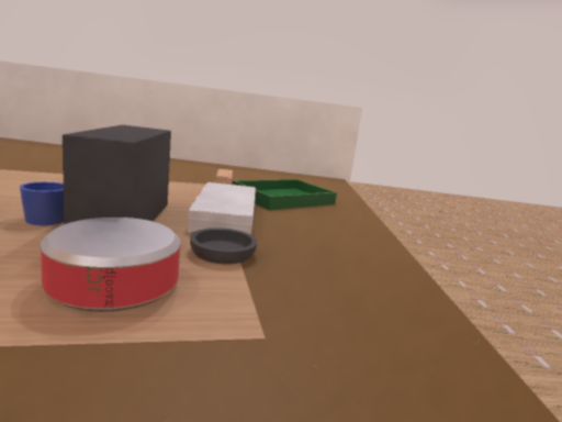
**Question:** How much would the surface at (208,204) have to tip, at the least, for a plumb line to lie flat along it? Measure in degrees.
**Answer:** 90 deg

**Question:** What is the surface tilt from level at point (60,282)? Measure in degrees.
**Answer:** 90 deg

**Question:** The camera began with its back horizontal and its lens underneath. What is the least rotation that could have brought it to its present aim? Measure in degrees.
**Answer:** 75 deg

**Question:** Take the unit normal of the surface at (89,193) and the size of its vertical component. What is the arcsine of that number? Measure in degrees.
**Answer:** 0 deg

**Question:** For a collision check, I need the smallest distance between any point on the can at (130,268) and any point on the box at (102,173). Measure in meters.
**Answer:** 0.02 m

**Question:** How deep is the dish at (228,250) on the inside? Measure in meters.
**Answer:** 0.01 m

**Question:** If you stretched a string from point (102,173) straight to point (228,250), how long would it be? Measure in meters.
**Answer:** 0.12 m

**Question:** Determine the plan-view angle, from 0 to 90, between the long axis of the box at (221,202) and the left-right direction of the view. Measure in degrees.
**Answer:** 87 deg

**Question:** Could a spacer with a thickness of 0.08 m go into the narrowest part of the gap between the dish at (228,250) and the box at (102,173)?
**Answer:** No

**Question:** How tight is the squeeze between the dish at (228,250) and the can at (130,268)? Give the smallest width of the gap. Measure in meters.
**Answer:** 0.03 m

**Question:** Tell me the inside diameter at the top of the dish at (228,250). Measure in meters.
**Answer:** 0.05 m

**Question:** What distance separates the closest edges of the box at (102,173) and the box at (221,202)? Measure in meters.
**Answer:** 0.04 m

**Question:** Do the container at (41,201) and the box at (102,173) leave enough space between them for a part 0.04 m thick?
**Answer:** No

